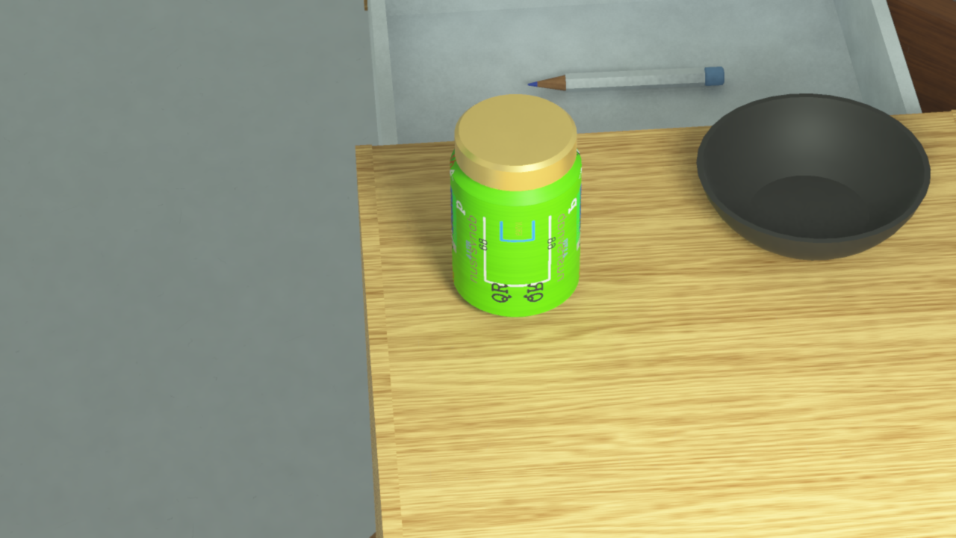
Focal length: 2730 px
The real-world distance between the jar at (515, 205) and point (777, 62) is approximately 0.39 m.
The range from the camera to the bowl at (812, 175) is 1.36 m.
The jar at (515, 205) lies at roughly 1.24 m from the camera.
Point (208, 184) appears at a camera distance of 3.38 m.
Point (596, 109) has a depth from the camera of 1.55 m.
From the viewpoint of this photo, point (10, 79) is 3.54 m away.
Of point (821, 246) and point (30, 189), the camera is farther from point (30, 189).
